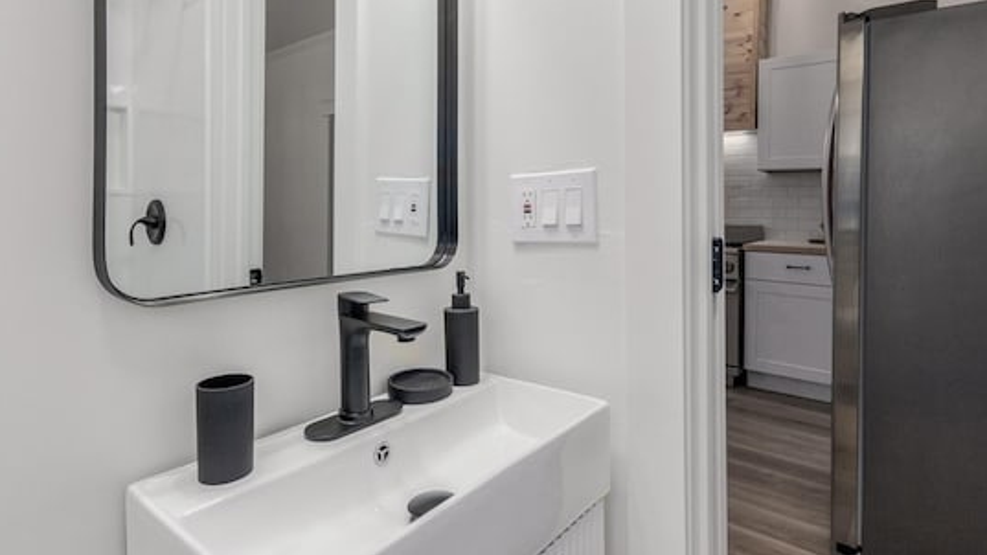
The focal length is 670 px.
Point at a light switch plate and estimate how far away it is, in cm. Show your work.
Position in the image: (554, 206)
Endpoints: (511, 212), (594, 201)
Size in the image = sqrt((594 - 511)**2 + (212 - 201)**2) = 84 px
Actual size ~ 13.9 cm
Depth = focal length * actual size / size in the image = 670 * 13.9 / 84 = 110.9 cm
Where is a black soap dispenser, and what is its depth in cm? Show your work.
Position in the image: (462, 337)
Endpoints: (460, 271), (462, 386)
Size in the image = sqrt((462 - 460)**2 + (386 - 271)**2) = 115 px
Actual size ~ 19.2 cm
Depth = focal length * actual size / size in the image = 670 * 19.2 / 115 = 111.9 cm
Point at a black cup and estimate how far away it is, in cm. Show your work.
Position in the image: (225, 429)
Endpoints: (221, 484), (228, 373)
Size in the image = sqrt((228 - 221)**2 + (484 - 373)**2) = 111 px
Actual size ~ 13.2 cm
Depth = focal length * actual size / size in the image = 670 * 13.2 / 111 = 79.7 cm
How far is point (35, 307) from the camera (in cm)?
74.3
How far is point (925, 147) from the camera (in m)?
1.438
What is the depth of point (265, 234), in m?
0.966
